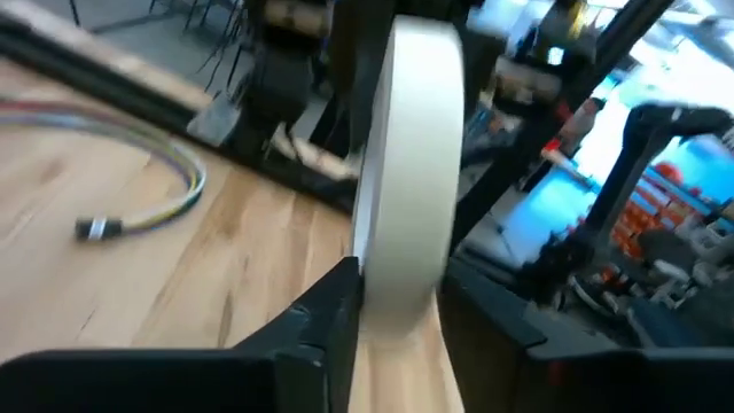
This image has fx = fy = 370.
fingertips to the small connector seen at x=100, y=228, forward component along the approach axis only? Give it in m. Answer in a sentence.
Counting only the direction the gripper points, the small connector seen at x=100, y=228 is ahead of the jaw tips by 0.217 m.

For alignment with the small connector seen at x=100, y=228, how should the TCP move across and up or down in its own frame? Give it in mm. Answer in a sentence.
It's 261 mm to the left and 77 mm down in the gripper's frame.

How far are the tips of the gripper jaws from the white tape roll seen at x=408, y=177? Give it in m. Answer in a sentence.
The white tape roll seen at x=408, y=177 is located 0.036 m from the end effector's fingertips.

